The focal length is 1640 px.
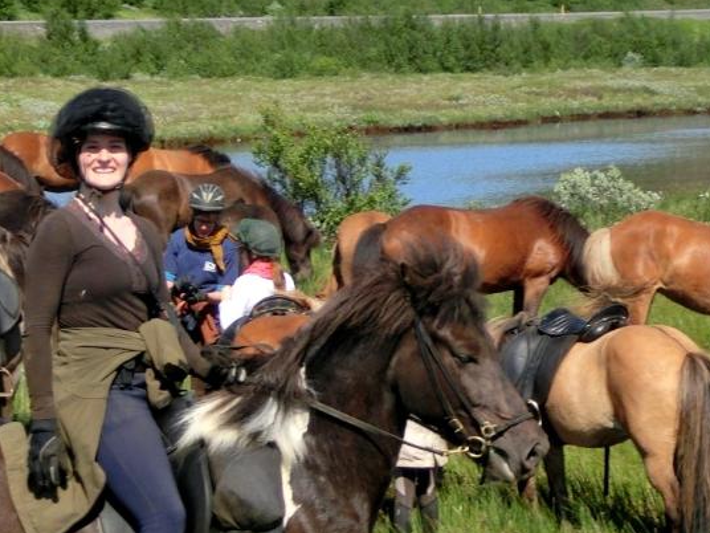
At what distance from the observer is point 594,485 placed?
11.5 m

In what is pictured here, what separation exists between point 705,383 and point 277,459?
4368mm

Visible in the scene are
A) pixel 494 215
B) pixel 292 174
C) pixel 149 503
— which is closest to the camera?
pixel 149 503

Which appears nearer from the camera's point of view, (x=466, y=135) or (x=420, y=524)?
(x=420, y=524)

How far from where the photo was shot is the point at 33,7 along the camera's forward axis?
237ft

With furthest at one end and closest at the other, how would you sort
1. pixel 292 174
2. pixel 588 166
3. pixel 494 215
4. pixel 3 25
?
pixel 3 25
pixel 588 166
pixel 292 174
pixel 494 215

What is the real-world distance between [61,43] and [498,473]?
5524 centimetres

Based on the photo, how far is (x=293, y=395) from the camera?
5.85 meters

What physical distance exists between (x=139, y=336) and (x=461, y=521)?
510cm

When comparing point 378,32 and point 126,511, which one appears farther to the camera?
point 378,32

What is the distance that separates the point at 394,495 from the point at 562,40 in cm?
6114

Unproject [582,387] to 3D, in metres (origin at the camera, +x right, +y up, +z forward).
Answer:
(1.41, -0.75, 10.18)

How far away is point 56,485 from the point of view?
18.1ft

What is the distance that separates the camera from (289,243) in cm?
1975

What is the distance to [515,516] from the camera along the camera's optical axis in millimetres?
10417

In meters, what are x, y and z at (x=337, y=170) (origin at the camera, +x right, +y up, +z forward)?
(-0.26, 1.41, 24.29)

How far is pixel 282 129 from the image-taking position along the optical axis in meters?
24.1

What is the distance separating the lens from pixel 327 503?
5818 mm

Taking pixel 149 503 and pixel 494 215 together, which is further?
pixel 494 215

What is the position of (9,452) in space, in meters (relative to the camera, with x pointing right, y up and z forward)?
(-1.20, -0.65, 5.71)

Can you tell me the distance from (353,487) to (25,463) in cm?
115

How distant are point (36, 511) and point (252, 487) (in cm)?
74

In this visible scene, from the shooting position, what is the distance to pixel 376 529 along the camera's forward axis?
402 inches
